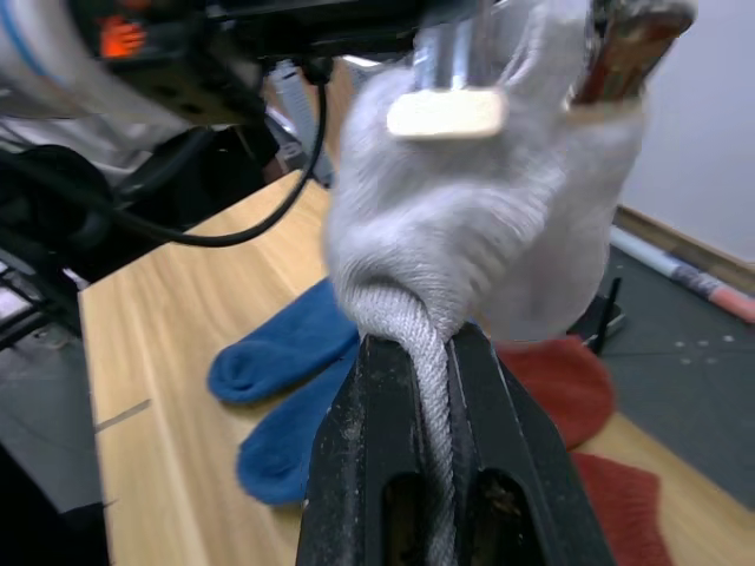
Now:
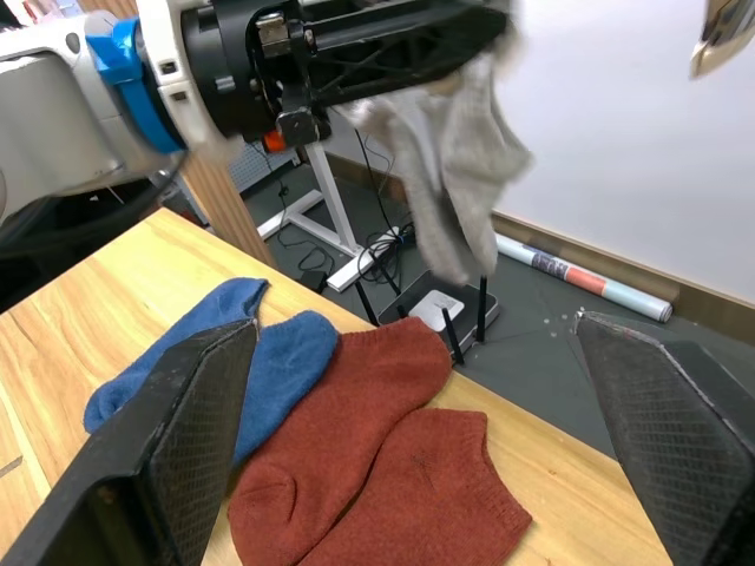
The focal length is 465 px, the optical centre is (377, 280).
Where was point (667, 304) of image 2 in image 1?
out of view
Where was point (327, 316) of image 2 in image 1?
hidden
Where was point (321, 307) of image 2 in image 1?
hidden
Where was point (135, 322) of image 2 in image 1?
[261, 286]
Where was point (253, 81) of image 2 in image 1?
moved
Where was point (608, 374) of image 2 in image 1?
on the gripper
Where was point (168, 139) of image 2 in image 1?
moved
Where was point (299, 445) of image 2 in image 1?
hidden
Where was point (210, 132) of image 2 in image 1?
moved
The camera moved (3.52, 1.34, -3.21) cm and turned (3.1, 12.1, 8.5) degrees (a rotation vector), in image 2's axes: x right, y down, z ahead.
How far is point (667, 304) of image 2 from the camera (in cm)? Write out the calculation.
In image 1: out of view, so can't triangulate
Depth by eye ≈ 103.3 cm
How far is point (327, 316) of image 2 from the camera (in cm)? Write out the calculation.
In image 1: hidden, so can't triangulate
Depth by eye ≈ 39.7 cm
